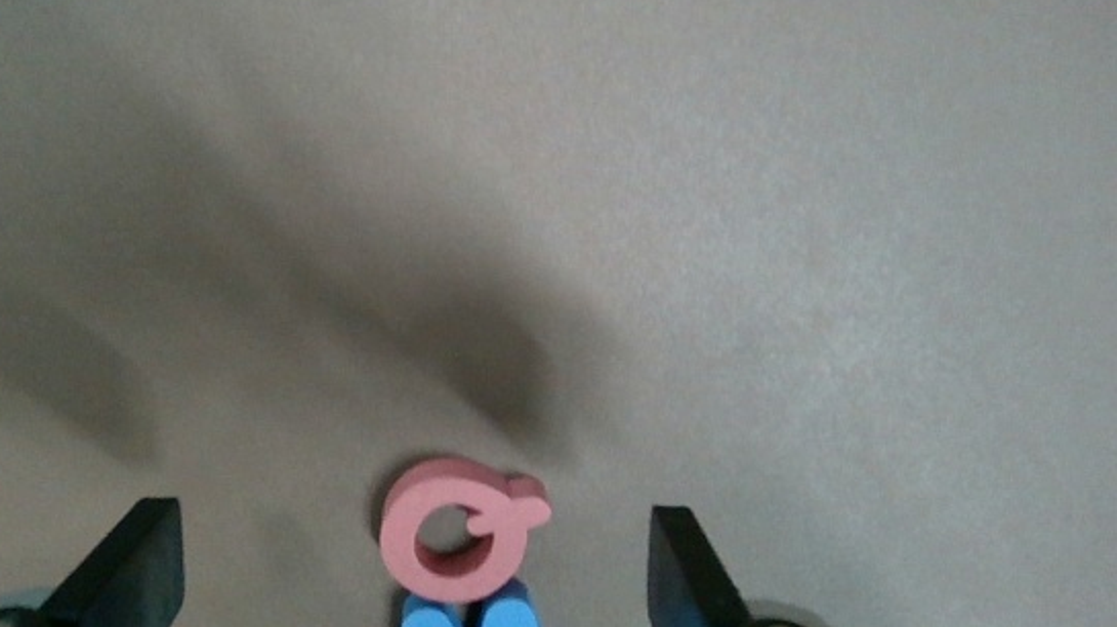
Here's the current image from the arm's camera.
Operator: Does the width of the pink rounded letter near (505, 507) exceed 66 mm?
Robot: No.
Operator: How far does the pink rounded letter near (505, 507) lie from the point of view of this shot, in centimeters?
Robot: Roughly 17.4 cm from the viewpoint.
